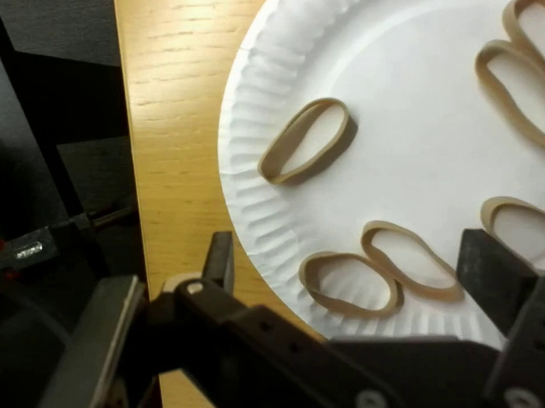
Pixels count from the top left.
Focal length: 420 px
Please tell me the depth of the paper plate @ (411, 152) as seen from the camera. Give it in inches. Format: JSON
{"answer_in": 8}

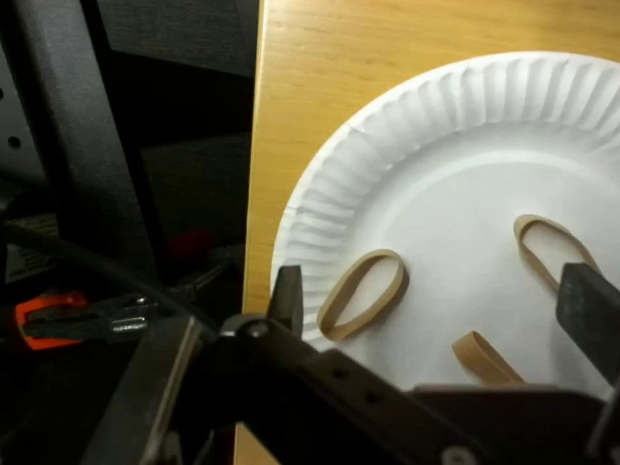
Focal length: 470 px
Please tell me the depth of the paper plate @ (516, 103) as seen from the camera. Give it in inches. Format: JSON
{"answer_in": 8}

